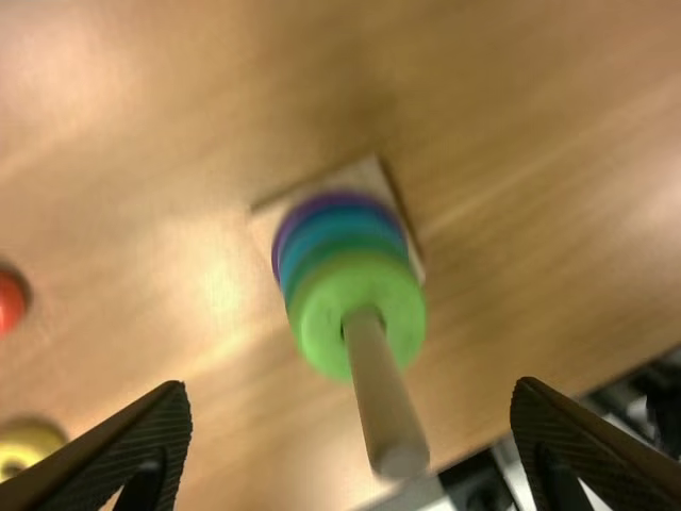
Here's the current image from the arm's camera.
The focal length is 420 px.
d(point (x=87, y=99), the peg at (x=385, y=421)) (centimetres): 23.6
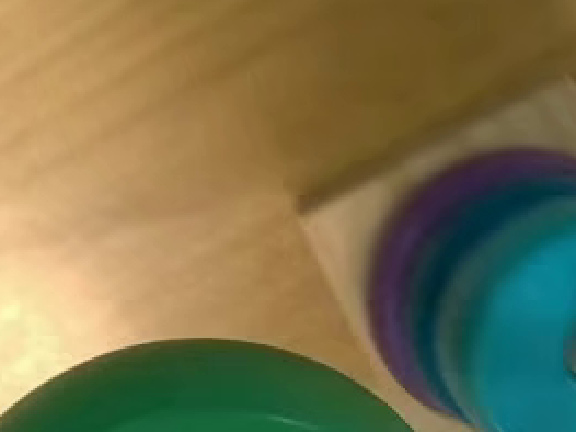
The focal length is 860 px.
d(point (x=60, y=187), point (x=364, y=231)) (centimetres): 8.8
